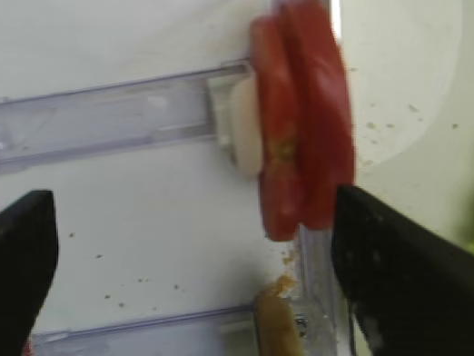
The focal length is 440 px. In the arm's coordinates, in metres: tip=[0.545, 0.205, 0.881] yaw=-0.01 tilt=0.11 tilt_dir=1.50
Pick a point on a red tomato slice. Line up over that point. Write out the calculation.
Red tomato slice: pixel (325, 152)
Spot straight below the gripper: (191, 118)
Error right in the picture ≈ 0.048 m
Error up in the picture ≈ 0.004 m
Picture right, in the arm's axes = (cos(yaw), sin(yaw)) = (cos(-0.01), sin(-0.01)) = (1.000, -0.010)
Picture up, in the arm's axes = (-sin(yaw), cos(yaw)) = (0.010, 1.000)
Move = error right × picture right + error up × picture up = 0.048 × (1.000, -0.010) + 0.004 × (0.010, 1.000) = (0.048, 0.004) m
Goal = tip + move = (0.545, 0.205) + (0.048, 0.004) = (0.593, 0.209) m
Distance to move = √(0.048² + 0.004²) = 0.048 m
Already lined up (within 0.02 m)? 0.048 ≥ 0.02, so no
